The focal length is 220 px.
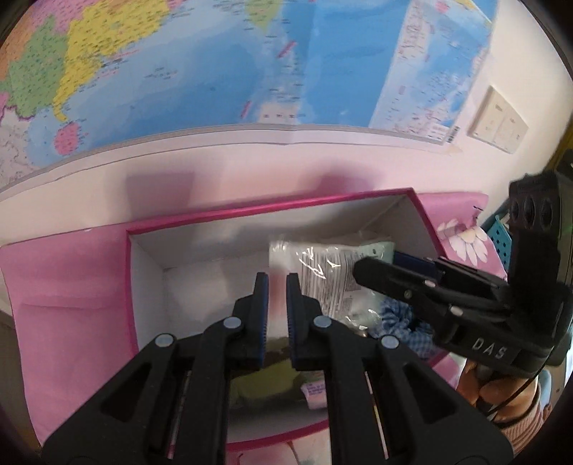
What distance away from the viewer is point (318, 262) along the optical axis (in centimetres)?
12.3

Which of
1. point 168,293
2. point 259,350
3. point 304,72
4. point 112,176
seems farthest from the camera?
point 168,293

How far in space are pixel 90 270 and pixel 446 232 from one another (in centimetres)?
60.3

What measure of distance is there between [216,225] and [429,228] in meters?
0.209

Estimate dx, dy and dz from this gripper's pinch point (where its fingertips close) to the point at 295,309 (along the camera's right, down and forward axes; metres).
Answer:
(0.007, 0.000, -0.046)

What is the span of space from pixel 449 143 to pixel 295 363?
30.9 centimetres

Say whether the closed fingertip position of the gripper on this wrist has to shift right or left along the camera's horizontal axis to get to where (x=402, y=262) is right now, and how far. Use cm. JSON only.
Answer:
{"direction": "right", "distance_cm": 8.6}

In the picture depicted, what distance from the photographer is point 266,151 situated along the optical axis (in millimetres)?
187

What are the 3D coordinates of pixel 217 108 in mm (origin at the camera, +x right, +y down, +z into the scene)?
(-44, -85, 140)

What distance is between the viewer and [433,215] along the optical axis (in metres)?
0.308

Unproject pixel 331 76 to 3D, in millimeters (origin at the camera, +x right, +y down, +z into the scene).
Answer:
(41, -111, 134)

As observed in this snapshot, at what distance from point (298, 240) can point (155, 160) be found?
6.62 inches

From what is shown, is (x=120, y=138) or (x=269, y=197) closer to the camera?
(x=120, y=138)

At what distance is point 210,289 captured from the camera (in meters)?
0.222

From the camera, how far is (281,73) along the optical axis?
12.7 centimetres

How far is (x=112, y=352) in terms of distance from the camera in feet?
0.552

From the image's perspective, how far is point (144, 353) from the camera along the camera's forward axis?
0.054 metres

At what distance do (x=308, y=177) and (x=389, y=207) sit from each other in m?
0.103

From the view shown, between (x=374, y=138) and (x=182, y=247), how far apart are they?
214 millimetres

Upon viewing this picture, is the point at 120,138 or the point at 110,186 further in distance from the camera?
the point at 110,186

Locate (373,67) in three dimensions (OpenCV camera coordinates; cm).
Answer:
(7.6, -12.4, 12.8)

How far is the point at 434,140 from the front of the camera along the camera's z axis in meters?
0.205

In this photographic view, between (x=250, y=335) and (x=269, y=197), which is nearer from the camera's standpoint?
(x=250, y=335)

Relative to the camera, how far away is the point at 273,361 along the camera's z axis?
13.4 centimetres

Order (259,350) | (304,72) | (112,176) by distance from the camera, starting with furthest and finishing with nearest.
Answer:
(112,176), (304,72), (259,350)

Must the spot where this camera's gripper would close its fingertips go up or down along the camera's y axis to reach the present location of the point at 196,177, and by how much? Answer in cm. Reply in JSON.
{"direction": "up", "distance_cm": 7.9}

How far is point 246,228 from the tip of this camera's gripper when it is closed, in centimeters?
7.3
